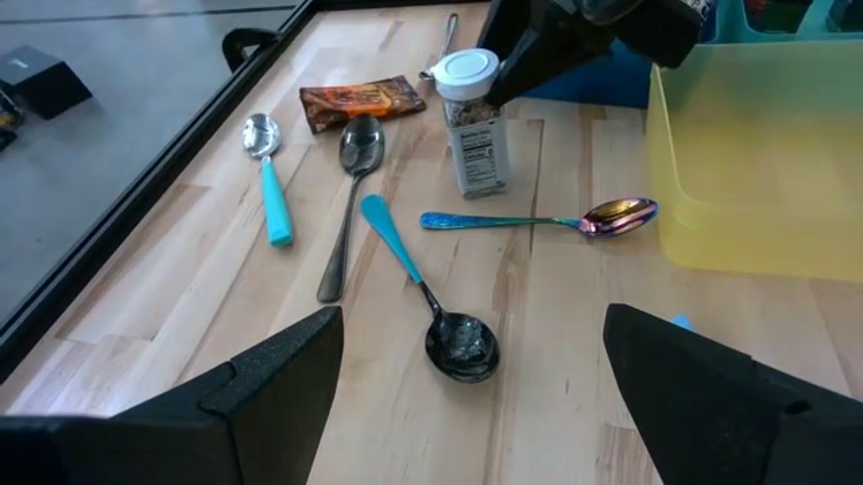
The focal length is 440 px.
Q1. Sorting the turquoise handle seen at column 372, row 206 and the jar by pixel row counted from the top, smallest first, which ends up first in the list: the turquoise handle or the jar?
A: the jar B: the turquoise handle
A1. A

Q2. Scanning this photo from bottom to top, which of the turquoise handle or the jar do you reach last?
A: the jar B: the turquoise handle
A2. A

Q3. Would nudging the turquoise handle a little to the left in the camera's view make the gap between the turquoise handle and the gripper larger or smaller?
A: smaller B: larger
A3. B

